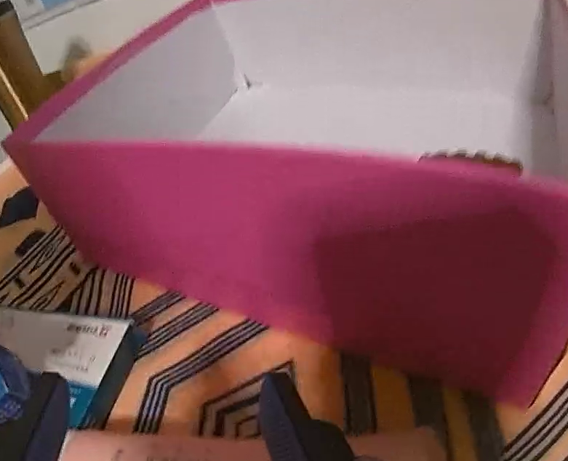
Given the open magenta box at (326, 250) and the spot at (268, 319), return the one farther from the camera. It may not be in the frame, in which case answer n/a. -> The spot at (268, 319) is further away.
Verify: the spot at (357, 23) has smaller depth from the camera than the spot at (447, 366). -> no
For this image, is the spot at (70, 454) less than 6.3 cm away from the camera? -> no
